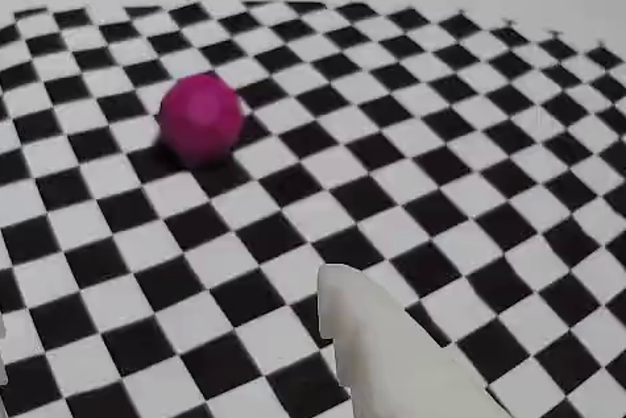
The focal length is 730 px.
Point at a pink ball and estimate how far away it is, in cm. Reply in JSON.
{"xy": [199, 118], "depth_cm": 27.5}
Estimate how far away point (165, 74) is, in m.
0.341
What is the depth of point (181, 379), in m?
0.216
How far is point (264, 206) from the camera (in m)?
0.273
